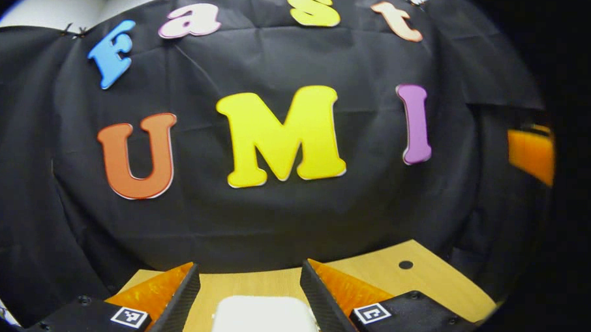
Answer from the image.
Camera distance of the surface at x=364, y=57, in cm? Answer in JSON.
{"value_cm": 59.0}
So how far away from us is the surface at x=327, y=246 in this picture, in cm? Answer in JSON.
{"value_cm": 64.1}
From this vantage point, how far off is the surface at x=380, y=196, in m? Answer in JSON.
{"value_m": 0.646}
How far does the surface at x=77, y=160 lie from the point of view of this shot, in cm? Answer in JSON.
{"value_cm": 44.0}
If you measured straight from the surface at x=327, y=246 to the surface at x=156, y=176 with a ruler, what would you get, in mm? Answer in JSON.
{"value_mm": 607}
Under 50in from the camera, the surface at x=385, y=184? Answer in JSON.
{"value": true}
